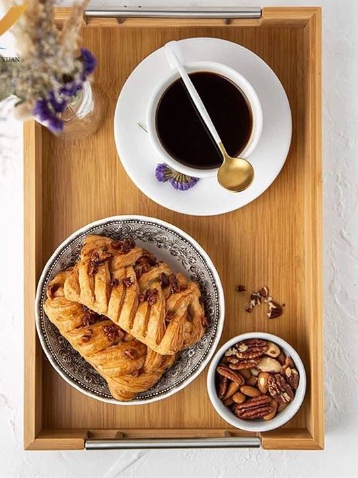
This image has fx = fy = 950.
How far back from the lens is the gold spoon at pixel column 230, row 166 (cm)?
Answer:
approximately 79.1 centimeters
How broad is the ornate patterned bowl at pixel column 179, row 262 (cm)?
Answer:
approximately 16.5 centimeters
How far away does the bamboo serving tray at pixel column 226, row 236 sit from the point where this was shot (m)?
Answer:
approximately 0.854 meters
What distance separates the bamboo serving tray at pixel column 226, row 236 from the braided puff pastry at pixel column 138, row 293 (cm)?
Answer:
approximately 10.4 centimeters
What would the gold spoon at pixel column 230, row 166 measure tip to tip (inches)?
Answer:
approximately 5.4 inches
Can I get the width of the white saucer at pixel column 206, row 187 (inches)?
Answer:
approximately 6.0 inches
